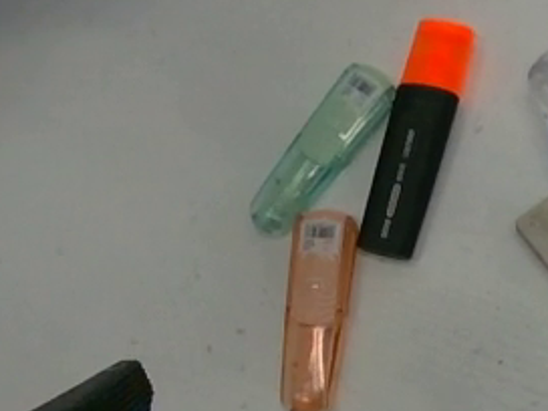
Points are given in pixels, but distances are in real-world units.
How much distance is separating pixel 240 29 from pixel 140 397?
0.894 ft

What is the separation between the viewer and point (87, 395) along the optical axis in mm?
130

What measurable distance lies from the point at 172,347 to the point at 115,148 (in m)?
0.105

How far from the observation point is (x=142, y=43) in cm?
41.4

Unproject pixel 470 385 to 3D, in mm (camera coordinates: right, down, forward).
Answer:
(76, 70, 298)

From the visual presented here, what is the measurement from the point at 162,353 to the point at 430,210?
5.16 inches

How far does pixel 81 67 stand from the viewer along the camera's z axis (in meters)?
0.422

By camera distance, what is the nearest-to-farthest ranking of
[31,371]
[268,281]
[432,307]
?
[432,307], [268,281], [31,371]

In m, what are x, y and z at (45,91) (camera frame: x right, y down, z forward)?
(-0.114, -0.056, 0.424)

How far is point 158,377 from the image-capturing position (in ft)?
1.137

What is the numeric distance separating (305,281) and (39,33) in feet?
0.700

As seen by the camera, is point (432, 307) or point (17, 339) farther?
point (17, 339)

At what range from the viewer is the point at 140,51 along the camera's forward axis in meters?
0.413

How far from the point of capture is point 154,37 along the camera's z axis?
413mm

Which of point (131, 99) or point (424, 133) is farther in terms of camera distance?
point (131, 99)

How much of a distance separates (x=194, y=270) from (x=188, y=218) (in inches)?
1.00

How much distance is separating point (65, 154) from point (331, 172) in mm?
139

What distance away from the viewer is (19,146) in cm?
41.8

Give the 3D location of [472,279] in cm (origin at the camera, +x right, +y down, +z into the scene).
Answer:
(8.0, 3.0, 31.3)

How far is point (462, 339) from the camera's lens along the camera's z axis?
30.6 cm

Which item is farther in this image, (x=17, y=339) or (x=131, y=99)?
(x=131, y=99)

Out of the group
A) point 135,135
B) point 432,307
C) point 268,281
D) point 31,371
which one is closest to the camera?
point 432,307

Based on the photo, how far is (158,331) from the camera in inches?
13.95
